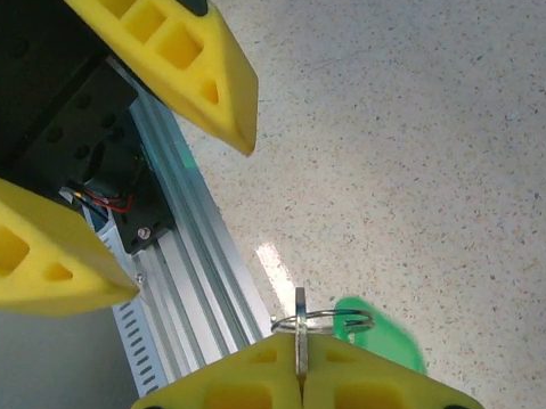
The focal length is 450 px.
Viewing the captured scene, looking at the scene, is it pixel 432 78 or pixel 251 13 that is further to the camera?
pixel 251 13

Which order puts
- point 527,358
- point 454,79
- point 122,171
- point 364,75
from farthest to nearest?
1. point 122,171
2. point 364,75
3. point 454,79
4. point 527,358

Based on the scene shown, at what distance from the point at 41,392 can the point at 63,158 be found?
19.37 inches

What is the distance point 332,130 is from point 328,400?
39.5 centimetres

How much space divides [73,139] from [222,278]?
1.015 feet

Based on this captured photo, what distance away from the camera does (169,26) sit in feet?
0.394

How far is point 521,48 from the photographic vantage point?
37.5 cm

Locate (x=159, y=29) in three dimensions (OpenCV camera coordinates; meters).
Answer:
(-0.031, -0.048, 0.121)

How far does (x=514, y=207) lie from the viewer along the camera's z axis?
35.1 cm

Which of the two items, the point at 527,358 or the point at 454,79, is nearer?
the point at 527,358

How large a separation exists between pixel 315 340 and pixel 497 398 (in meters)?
0.313

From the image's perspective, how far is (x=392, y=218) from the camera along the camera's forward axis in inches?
15.57

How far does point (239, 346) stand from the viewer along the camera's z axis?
0.437 metres

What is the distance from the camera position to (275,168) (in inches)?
18.33

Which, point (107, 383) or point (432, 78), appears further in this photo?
point (107, 383)

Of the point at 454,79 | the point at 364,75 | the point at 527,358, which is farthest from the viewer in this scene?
the point at 364,75

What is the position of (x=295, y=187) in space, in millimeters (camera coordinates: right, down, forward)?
(23, -17, 449)

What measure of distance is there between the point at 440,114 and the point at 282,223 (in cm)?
18.2

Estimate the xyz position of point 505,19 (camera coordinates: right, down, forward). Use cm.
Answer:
(21.1, -16.8, 38.6)

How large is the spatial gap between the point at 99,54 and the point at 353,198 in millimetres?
294

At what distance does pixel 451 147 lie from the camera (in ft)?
1.262

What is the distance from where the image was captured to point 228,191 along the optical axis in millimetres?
486

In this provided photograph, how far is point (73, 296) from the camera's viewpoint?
0.111 metres
